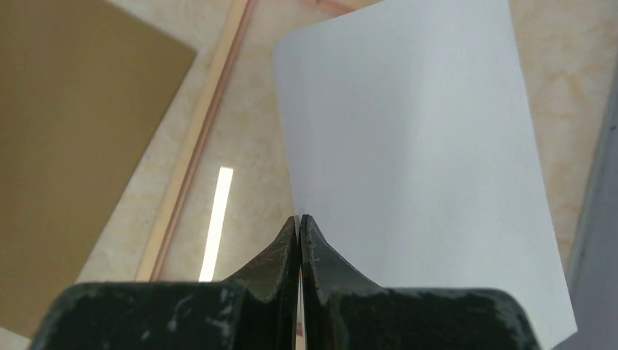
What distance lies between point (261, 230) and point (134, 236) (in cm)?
15.9

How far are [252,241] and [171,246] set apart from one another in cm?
10.1

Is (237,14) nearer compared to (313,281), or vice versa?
(313,281)

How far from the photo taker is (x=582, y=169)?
0.453 meters

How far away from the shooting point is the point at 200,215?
0.401m

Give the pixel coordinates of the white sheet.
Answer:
[415, 146]

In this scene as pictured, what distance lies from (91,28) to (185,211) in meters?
0.250

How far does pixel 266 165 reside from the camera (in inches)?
16.01

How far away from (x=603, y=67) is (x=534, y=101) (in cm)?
11.7

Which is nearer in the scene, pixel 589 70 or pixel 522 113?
pixel 522 113

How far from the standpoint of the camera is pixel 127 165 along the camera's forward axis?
39.0 centimetres

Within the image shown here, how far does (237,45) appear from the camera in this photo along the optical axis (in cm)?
39.6

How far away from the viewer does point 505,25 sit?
0.685 ft

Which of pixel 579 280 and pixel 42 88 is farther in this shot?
pixel 579 280

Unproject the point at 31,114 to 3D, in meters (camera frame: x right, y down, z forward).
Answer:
(-0.335, -0.075, 0.376)

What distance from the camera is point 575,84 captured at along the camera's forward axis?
448 millimetres

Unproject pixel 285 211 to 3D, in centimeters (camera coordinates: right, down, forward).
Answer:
(-3.1, 4.5, 41.1)

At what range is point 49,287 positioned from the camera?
386 mm
